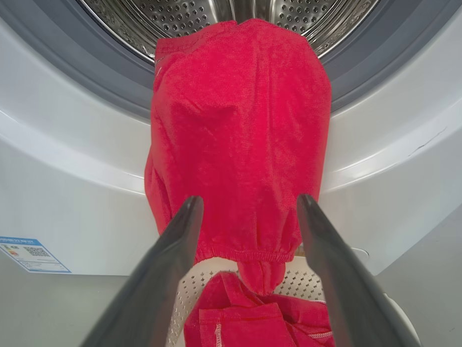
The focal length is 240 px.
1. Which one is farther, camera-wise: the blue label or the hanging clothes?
It would be the blue label.
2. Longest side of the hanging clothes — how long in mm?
About 209 mm.
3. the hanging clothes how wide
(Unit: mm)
Somewhere near 137 mm.
